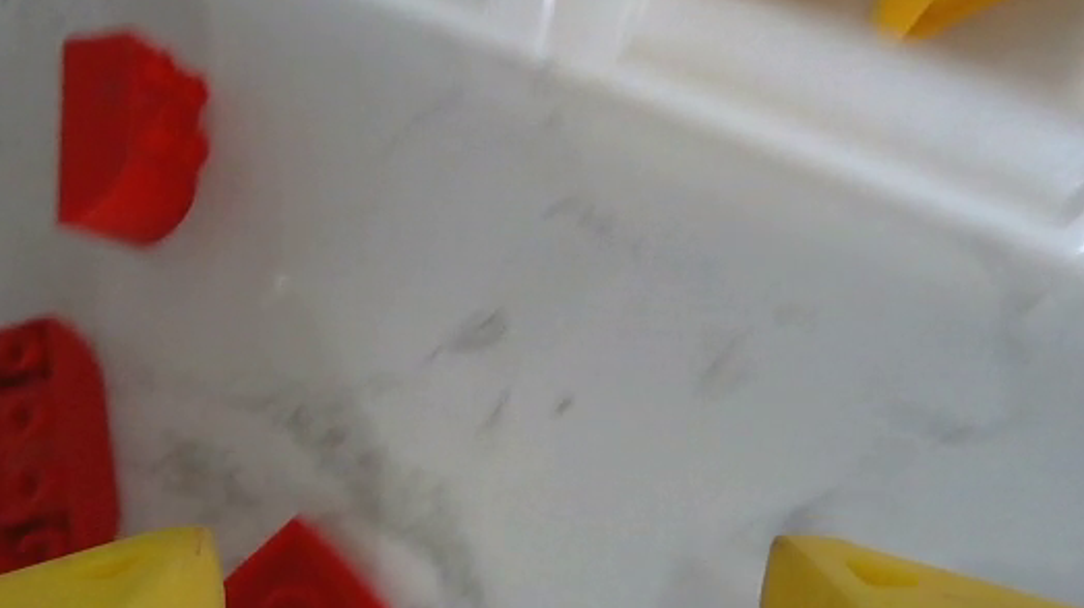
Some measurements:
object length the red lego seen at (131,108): 5.2 centimetres.
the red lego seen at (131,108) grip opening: 3.4 centimetres.
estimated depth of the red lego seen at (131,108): 19.3 centimetres.
